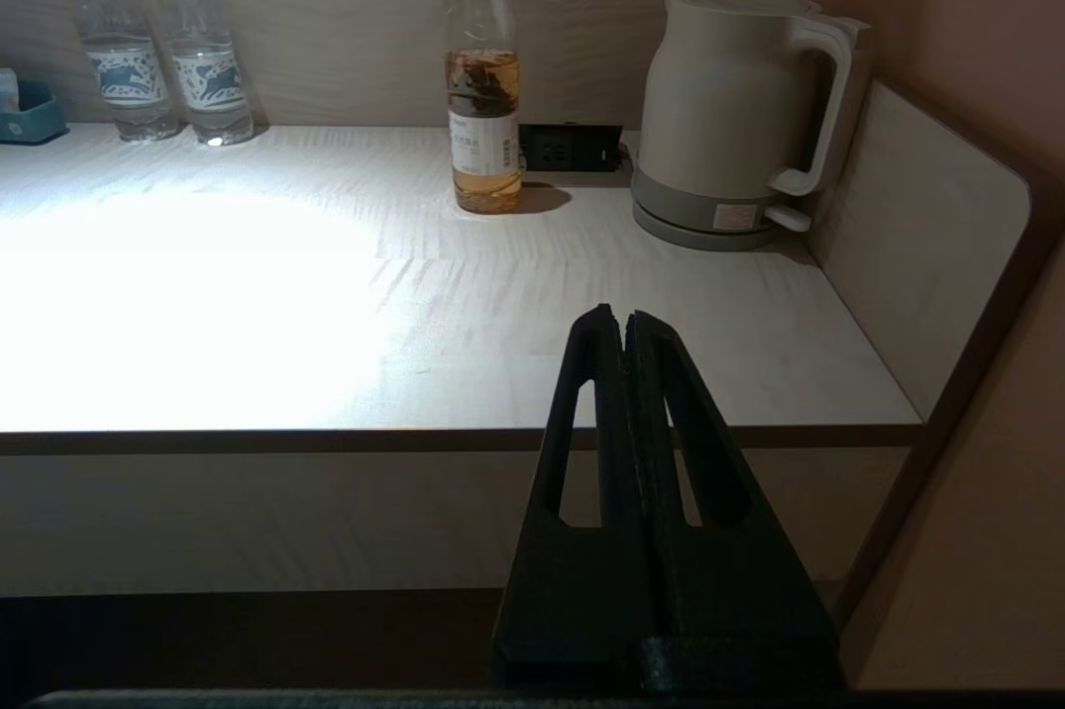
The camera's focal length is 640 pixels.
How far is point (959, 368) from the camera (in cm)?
38.3
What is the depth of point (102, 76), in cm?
66.9
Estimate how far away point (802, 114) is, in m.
0.501
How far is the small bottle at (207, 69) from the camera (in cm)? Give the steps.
True span ≈ 6.3 cm
Opposite edges: (177, 78), (236, 62)
Apparent span = √((236 − 177)² + (78 − 62)²) = 61 px
Distance from the camera = focal length × true span / apparent span = 640 × 6.3 / 61 = 66.1 cm
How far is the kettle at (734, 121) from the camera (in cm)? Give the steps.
True span ≈ 16.8 cm
Opposite edges: (644, 107), (850, 139)
Apparent span = √((850 − 644)² + (139 − 107)²) = 208 px
Distance from the camera = focal length × true span / apparent span = 640 × 16.8 / 208 = 51.7 cm
